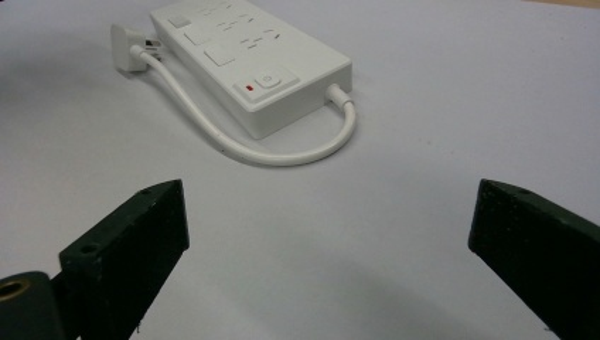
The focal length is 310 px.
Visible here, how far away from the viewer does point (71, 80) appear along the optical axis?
0.28 meters

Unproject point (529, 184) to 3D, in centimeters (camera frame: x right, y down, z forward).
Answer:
(12.3, 0.8, 16.3)

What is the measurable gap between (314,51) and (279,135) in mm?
71

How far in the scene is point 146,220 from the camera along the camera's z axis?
0.07 m

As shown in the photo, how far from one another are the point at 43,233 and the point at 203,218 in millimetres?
91

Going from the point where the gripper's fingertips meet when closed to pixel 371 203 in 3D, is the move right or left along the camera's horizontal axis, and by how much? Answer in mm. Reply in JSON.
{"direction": "right", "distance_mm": 30}

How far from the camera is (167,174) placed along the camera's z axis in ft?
0.63

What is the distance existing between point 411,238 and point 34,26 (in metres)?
0.49

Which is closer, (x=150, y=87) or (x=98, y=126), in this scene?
(x=98, y=126)

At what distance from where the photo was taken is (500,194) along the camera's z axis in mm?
80

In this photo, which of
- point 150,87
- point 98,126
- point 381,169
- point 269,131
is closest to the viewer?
point 381,169

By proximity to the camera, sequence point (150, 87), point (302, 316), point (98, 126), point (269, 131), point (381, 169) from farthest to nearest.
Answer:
point (150, 87) → point (98, 126) → point (269, 131) → point (381, 169) → point (302, 316)

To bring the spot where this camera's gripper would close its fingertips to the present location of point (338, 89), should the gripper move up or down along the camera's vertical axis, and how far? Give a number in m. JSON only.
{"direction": "up", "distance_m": 0.061}

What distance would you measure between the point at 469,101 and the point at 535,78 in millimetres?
58

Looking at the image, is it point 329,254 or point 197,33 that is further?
point 197,33

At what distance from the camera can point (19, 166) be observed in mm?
209

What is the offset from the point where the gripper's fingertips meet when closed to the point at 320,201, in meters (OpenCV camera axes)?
(0.003, 0.011, 0.057)

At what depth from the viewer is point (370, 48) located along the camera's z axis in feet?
0.88

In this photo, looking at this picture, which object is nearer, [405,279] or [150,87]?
[405,279]

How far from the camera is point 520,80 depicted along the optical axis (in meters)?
0.22

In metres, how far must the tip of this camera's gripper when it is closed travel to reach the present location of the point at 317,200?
0.06

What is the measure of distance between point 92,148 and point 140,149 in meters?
0.04

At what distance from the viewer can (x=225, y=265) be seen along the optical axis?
149 millimetres

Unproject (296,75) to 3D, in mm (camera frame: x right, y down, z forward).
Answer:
(-2, -64, 208)

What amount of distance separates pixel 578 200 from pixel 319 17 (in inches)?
10.55

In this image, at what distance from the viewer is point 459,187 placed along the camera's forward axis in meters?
0.17

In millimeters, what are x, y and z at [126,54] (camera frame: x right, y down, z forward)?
(-147, -98, 259)
